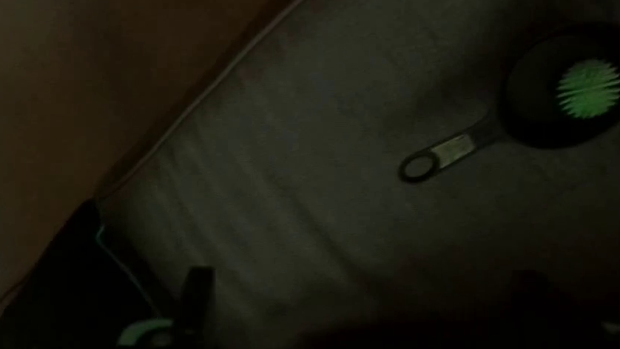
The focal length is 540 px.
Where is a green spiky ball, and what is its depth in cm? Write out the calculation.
Location: (592, 81)
Opposite edges: (590, 59), (590, 118)
Size in pixels = 118 − 59 = 59 px
Actual size ≈ 3.9 cm
Depth = focal length × actual size ÷ size in pixels = 540 × 3.9 ÷ 59 = 35.7 cm
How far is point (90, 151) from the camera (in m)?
1.135
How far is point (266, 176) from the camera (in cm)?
51.7
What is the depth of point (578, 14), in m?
0.381
